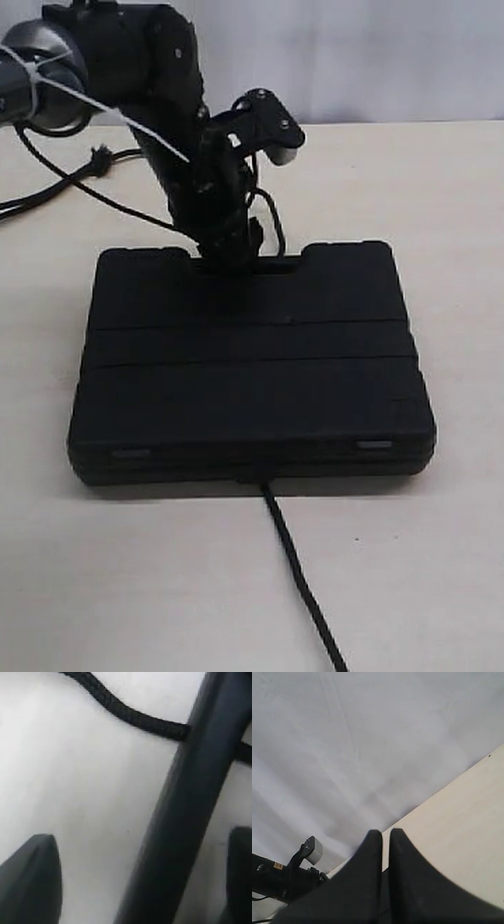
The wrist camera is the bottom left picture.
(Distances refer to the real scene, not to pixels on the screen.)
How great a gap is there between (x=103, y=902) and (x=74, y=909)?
1.2 cm

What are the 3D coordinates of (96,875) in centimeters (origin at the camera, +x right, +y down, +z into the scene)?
(-1.1, 3.0, 16.4)

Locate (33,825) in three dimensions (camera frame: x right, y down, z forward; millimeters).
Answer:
(-35, 10, 164)

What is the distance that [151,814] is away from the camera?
16.1cm

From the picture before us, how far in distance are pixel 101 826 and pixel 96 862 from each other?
1.4cm

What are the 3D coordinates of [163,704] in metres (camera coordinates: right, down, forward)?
(0.014, -0.035, 0.156)

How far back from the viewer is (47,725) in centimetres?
16.0

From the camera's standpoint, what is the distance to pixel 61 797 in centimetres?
16.3

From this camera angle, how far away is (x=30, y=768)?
162mm

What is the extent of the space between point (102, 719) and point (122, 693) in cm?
1.3

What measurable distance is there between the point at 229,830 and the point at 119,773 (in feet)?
0.155

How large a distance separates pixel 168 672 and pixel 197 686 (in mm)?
12

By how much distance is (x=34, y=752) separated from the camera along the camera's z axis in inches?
6.37

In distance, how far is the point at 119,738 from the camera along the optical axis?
0.521 ft

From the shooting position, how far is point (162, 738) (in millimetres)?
158

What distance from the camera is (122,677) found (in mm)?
157

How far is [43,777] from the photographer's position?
6.40 inches
